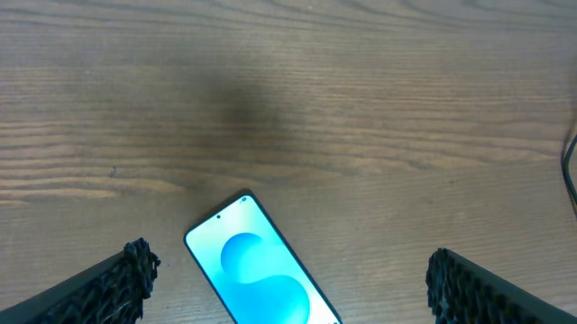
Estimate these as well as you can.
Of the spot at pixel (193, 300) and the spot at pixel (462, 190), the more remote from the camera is the spot at pixel (462, 190).
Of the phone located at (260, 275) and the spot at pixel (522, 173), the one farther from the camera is the spot at pixel (522, 173).
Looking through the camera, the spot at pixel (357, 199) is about 307 millimetres away.
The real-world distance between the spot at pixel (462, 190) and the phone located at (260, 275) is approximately 241 millimetres.
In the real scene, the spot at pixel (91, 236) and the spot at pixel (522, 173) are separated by 468 millimetres, point to point.
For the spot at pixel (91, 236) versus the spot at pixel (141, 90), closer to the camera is the spot at pixel (91, 236).
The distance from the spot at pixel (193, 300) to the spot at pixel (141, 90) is 216 millimetres.
